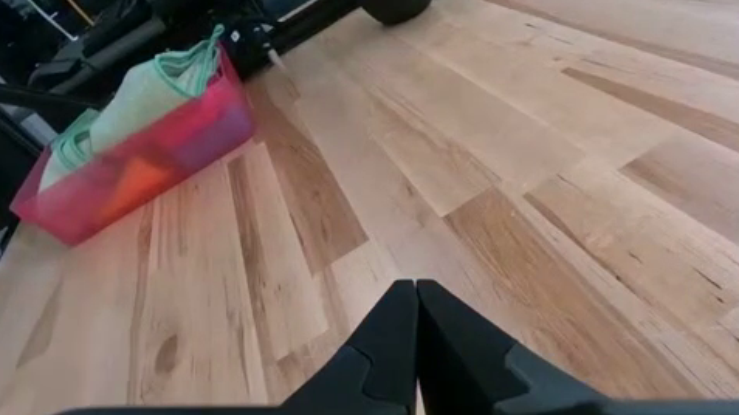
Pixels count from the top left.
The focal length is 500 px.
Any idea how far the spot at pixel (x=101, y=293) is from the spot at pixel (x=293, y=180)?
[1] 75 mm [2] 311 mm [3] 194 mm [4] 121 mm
[3] 194 mm

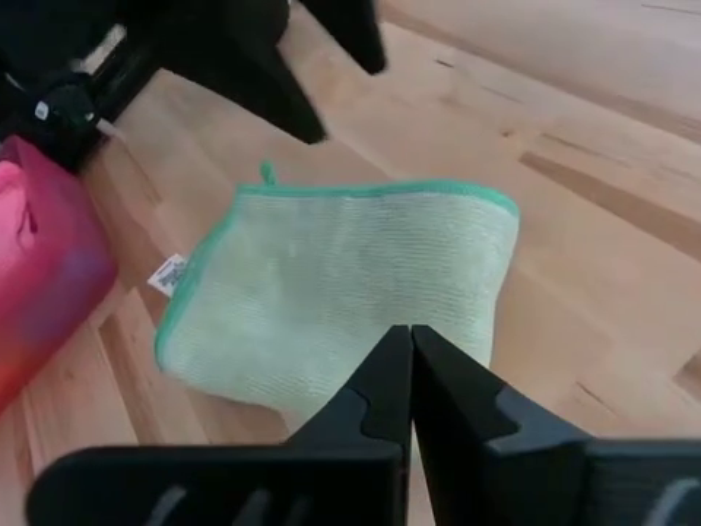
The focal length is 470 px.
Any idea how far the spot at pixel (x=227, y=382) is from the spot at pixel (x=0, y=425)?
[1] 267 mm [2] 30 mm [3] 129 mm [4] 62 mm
[1] 267 mm

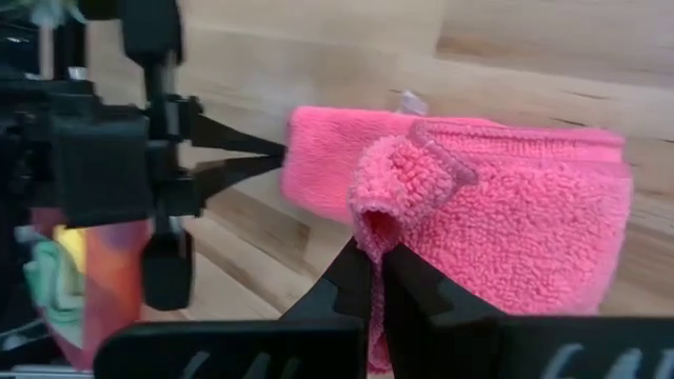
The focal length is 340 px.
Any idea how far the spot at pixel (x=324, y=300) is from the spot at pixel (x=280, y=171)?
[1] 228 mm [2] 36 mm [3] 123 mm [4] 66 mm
[1] 228 mm

